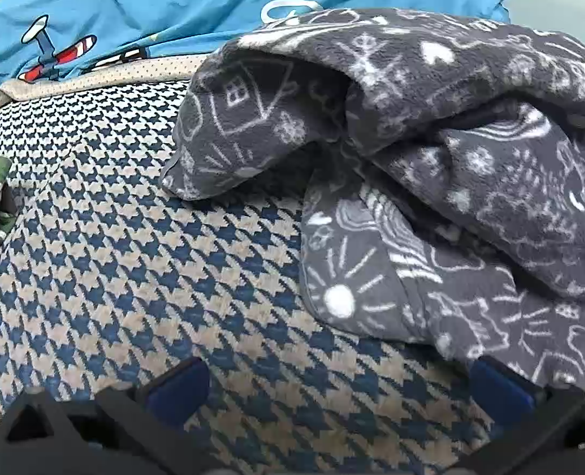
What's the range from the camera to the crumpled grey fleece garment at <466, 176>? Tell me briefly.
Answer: The depth of the crumpled grey fleece garment at <466, 176> is 6.2 in.
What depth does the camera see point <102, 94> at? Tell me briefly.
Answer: The distance between the lens and point <102, 94> is 17.4 in.
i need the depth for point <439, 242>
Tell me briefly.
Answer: In camera coordinates, point <439, 242> has a depth of 8.0 in.
